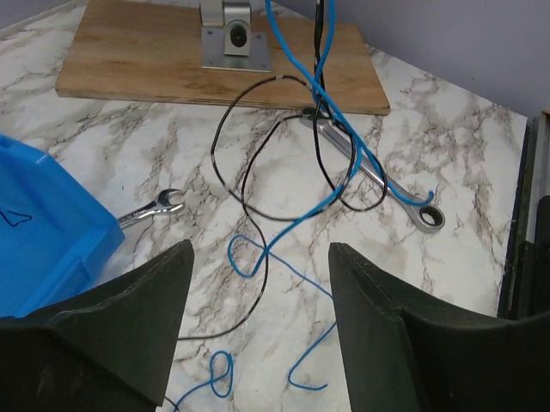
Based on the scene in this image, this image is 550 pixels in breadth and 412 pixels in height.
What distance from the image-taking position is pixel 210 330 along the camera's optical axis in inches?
11.33

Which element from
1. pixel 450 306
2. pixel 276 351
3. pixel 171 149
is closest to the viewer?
pixel 450 306

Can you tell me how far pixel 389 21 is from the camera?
0.570m

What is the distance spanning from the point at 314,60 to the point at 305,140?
164mm

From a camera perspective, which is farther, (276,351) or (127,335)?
(276,351)

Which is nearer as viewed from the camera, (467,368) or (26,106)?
(467,368)

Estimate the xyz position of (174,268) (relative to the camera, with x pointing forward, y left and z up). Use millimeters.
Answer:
(122, 37, -21)

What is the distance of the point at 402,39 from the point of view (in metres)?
0.579

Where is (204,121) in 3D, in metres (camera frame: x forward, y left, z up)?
(0.424, 0.091, 0.112)

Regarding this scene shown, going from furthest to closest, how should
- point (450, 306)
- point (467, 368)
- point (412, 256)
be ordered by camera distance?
1. point (412, 256)
2. point (450, 306)
3. point (467, 368)

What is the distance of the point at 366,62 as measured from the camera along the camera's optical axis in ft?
1.762

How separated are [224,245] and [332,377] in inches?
6.08

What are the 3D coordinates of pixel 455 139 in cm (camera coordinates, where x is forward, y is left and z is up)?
(48.6, -25.9, 10.3)

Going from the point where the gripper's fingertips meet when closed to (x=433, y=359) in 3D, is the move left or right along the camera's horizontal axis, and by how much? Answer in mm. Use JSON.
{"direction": "right", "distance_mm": 32}

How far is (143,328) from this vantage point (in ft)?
0.306

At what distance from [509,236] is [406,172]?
0.143m

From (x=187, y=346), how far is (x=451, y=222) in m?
0.322

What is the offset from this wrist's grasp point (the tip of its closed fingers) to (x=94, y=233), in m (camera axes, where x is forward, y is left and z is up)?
(0.104, 0.132, 0.001)

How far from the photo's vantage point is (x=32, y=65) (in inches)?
17.02

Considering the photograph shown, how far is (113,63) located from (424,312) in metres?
0.492

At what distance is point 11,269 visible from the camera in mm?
282

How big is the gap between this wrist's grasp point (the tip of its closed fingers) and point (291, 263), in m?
0.191

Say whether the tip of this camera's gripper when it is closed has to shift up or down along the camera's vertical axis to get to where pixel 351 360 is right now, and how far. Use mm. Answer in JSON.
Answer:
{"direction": "down", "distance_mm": 34}

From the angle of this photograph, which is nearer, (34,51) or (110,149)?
(110,149)

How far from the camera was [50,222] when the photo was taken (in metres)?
0.295

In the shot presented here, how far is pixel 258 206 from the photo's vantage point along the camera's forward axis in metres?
0.367

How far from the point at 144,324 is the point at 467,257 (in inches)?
14.78
